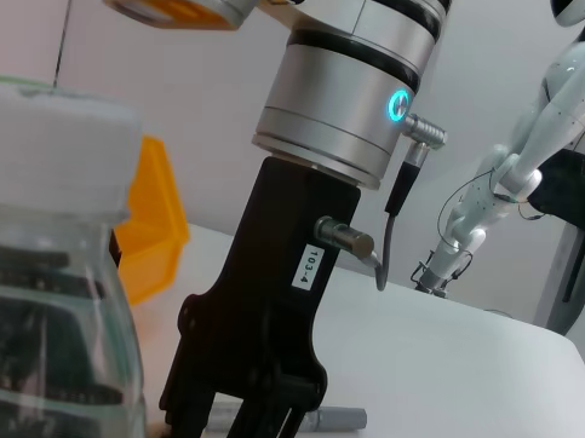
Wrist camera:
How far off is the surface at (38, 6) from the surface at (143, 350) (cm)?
It comes to 45.8 cm.
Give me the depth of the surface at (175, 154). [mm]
Looks like 823 mm.
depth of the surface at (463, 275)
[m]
The depth is 2.518 m.
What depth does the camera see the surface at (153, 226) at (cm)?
Close to 51.2 cm.
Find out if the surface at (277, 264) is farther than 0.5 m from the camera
No.
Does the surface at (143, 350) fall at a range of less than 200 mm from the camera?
No.
